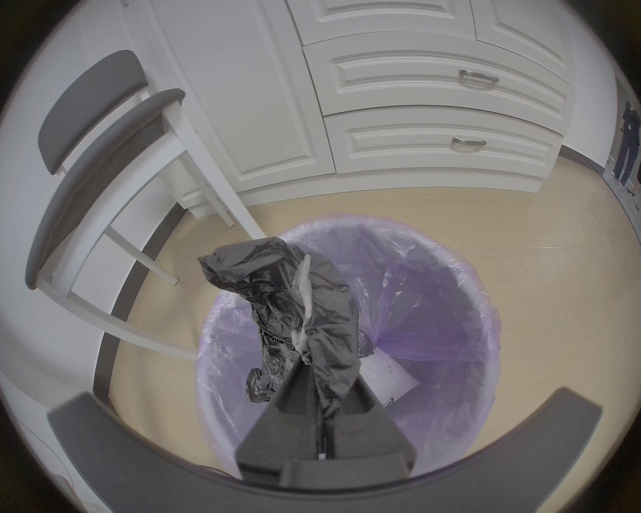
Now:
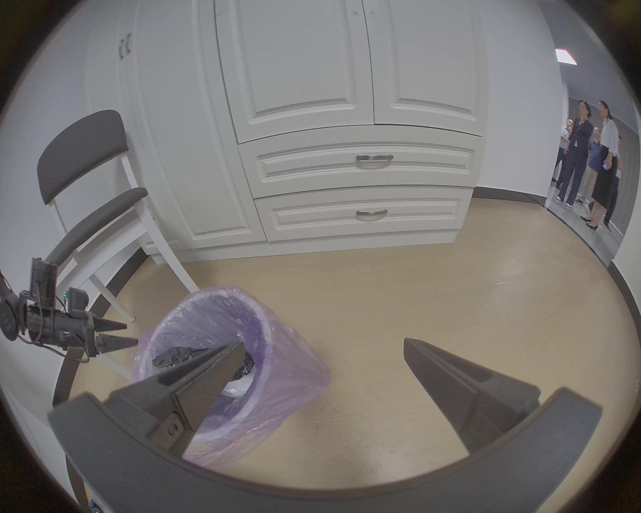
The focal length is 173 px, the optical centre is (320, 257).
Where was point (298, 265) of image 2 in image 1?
[376, 202]
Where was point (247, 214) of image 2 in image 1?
[312, 138]
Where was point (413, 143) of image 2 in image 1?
[515, 71]
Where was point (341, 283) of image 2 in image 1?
[435, 224]
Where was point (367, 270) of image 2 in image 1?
[460, 211]
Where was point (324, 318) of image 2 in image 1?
hidden
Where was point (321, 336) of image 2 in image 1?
hidden
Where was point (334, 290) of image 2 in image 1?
[429, 232]
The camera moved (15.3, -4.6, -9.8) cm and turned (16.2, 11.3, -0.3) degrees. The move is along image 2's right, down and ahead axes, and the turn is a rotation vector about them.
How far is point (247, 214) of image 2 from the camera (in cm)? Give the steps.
Same point in image 1: (312, 138)
Lens distortion: too large to triangulate
Estimated depth ≈ 59.2 cm
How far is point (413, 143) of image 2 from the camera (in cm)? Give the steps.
Same point in image 1: (515, 71)
Lens distortion: too large to triangulate
Estimated depth ≈ 41.5 cm
